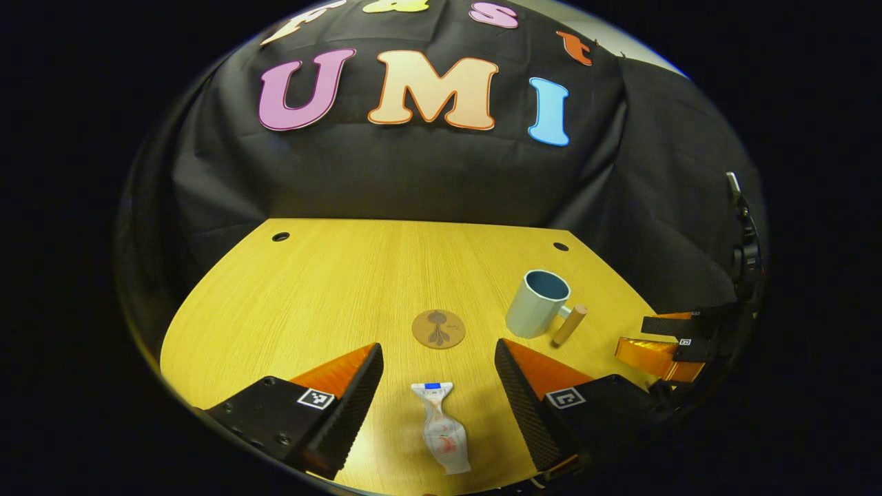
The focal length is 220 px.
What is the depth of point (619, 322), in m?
0.350
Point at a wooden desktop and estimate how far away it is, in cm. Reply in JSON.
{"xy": [331, 289], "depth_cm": 37.3}
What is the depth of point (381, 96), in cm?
43.7
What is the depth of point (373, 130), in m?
0.499
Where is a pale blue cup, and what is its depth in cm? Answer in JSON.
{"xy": [537, 303], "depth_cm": 26.8}
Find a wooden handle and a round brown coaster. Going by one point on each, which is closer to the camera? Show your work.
Wooden handle: at (569, 324), depth ~ 25.1 cm
Round brown coaster: at (439, 328), depth ~ 33.0 cm
Comparison: 25.1 < 33.0
Closer to the camera: wooden handle
